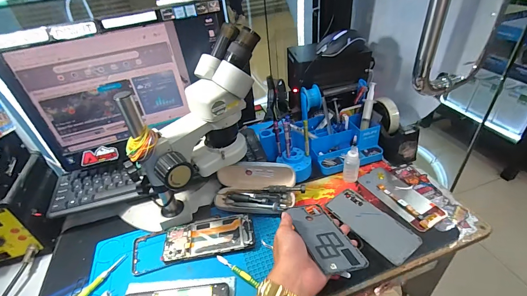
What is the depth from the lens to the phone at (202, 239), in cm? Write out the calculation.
Edges: (163, 246), (253, 228)
True size across the view ~ 16.7 cm
Size in pixels = sqrt((253 - 163)**2 + (246 - 228)**2) = 92 px
Focal length ~ 270 px
Distance = focal length * true size / size in pixels = 270 * 16.7 / 92 = 49.0 cm
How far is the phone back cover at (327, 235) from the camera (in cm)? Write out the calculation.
Edges: (297, 206), (351, 271)
True size across the view ~ 13.8 cm
Size in pixels = sqrt((351 - 297)**2 + (271 - 206)**2) = 85 px
Distance = focal length * true size / size in pixels = 270 * 13.8 / 85 = 43.8 cm
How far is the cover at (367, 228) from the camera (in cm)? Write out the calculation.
Edges: (338, 194), (411, 255)
True size across the view ~ 17.3 cm
Size in pixels = sqrt((411 - 338)**2 + (255 - 194)**2) = 95 px
Distance = focal length * true size / size in pixels = 270 * 17.3 / 95 = 49.2 cm
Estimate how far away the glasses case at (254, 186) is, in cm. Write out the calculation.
Edges: (215, 196), (295, 200)
True size across the view ~ 16.0 cm
Size in pixels = sqrt((295 - 215)**2 + (200 - 196)**2) = 80 px
Distance = focal length * true size / size in pixels = 270 * 16.0 / 80 = 54.0 cm
